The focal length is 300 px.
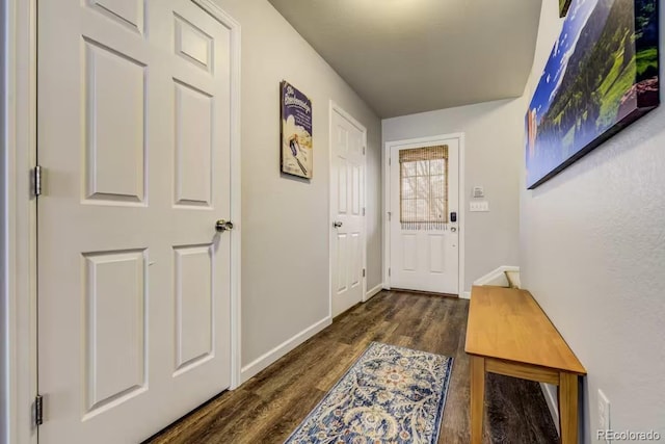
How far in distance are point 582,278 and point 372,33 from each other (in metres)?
2.17

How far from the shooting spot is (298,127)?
223 cm

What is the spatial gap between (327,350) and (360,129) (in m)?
2.41

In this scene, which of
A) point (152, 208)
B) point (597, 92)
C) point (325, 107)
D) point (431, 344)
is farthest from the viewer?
point (325, 107)

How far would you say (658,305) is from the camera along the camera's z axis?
59 cm

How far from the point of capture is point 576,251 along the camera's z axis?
1081 mm

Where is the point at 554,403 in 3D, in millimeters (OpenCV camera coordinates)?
(1022, 838, 1359)

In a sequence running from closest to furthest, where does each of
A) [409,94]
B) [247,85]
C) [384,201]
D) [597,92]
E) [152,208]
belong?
[597,92], [152,208], [247,85], [409,94], [384,201]

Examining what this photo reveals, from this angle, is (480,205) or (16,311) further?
(480,205)

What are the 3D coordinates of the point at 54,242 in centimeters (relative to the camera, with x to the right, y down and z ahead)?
(-92, 7, 98)

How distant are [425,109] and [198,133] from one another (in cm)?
315

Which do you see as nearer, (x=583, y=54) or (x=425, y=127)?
(x=583, y=54)

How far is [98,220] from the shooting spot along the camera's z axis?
1.09 meters

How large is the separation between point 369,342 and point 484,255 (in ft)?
6.77

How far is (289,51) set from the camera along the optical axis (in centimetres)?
217

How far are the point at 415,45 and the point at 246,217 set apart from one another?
1.99m

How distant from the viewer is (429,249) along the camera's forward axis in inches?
152

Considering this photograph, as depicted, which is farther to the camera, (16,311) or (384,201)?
(384,201)

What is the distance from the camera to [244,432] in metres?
1.32

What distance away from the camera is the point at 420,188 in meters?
3.92

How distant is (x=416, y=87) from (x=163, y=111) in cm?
269

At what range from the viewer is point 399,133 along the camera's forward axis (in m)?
4.05

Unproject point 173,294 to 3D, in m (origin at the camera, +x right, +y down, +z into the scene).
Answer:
(-0.73, 0.33, 1.36)
